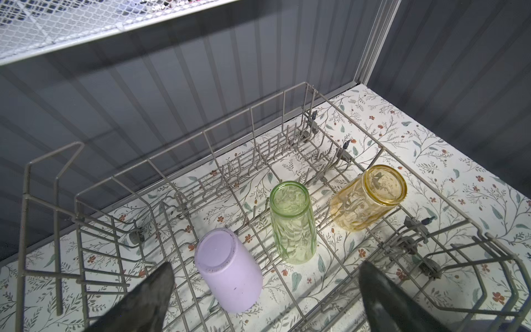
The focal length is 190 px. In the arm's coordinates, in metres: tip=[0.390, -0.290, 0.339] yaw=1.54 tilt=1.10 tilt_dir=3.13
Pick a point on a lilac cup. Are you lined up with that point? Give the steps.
Lilac cup: pixel (229, 273)
Where the gripper would land, going straight down: (274, 299)
Error right in the picture ≈ -0.054 m
Error up in the picture ≈ 0.020 m
Picture right, in the arm's axes = (cos(yaw), sin(yaw)) = (cos(1.54), sin(1.54)) = (0.031, 1.000)
Picture up, in the arm's axes = (-sin(yaw), cos(yaw)) = (-1.000, 0.031)
Move = error right · picture right + error up · picture up = -0.054 · (0.031, 1.000) + 0.020 · (-1.000, 0.031) = (-0.022, -0.053) m
New position = tip + move = (0.390, -0.290) + (-0.022, -0.053) = (0.368, -0.343) m
Length of the move = √((-0.022)² + (-0.053)²) = 0.057 m
Lined up (within 0.02 m)? 0.057 ≥ 0.02, so no
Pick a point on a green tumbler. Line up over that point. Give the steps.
Green tumbler: pixel (293, 224)
Where the gripper would land, going straight down: (274, 299)
Error right in the picture ≈ 0.032 m
Error up in the picture ≈ 0.077 m
Picture right, in the arm's axes = (cos(yaw), sin(yaw)) = (cos(1.54), sin(1.54)) = (0.031, 1.000)
Picture up, in the arm's axes = (-sin(yaw), cos(yaw)) = (-1.000, 0.031)
Move = error right · picture right + error up · picture up = 0.032 · (0.031, 1.000) + 0.077 · (-1.000, 0.031) = (-0.076, 0.034) m
New position = tip + move = (0.390, -0.290) + (-0.076, 0.034) = (0.314, -0.256) m
Length of the move = √((-0.076)² + 0.034²) = 0.083 m
Lined up before moving (within 0.02 m)? 0.083 ≥ 0.02, so no
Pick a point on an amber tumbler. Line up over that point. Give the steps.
Amber tumbler: pixel (364, 201)
Where the gripper would land, going straight down: (274, 299)
Error right in the picture ≈ 0.143 m
Error up in the picture ≈ 0.108 m
Picture right, in the arm's axes = (cos(yaw), sin(yaw)) = (cos(1.54), sin(1.54)) = (0.031, 1.000)
Picture up, in the arm's axes = (-sin(yaw), cos(yaw)) = (-1.000, 0.031)
Move = error right · picture right + error up · picture up = 0.143 · (0.031, 1.000) + 0.108 · (-1.000, 0.031) = (-0.104, 0.146) m
New position = tip + move = (0.390, -0.290) + (-0.104, 0.146) = (0.286, -0.144) m
Length of the move = √((-0.104)² + 0.146²) = 0.179 m
Lined up before moving (within 0.02 m)? 0.179 ≥ 0.02, so no
